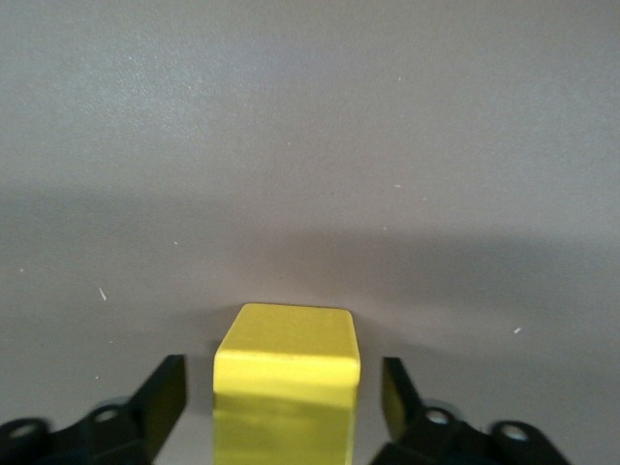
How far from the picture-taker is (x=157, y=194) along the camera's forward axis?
16.5 cm

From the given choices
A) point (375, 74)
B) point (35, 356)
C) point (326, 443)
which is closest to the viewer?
point (326, 443)

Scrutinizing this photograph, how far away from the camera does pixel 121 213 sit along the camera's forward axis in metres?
0.167

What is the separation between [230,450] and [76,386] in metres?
0.100

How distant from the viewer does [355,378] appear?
0.415 ft

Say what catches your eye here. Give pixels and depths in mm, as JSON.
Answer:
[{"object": "block", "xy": [286, 383], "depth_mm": 126}]

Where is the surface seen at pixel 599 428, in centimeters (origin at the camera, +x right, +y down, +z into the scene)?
(13.6, 9.2, 17.6)

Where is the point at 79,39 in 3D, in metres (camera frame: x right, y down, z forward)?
(-0.098, -0.082, 0.156)

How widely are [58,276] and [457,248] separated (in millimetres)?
182

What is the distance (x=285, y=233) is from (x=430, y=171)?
0.068m

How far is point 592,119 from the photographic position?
155 mm

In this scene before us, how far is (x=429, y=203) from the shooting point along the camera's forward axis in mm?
163

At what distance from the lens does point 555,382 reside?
17.4 centimetres

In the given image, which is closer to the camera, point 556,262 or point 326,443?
point 326,443

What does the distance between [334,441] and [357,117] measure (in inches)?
4.90

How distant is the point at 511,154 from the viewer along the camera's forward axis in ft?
0.519

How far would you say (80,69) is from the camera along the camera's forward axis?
15.8cm

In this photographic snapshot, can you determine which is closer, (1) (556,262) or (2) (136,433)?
(2) (136,433)
